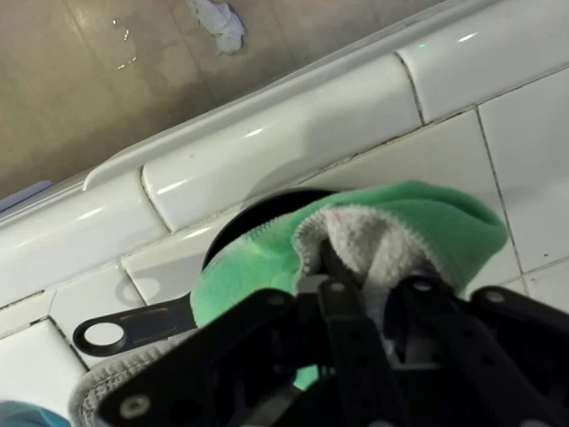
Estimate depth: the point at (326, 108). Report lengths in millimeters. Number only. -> 237
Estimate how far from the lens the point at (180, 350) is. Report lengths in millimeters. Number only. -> 99
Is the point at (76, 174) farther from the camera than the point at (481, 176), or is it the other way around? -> point at (76, 174)
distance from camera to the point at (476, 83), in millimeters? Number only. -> 235
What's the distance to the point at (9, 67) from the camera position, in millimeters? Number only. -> 1117
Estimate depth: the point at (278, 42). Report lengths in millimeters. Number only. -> 1115
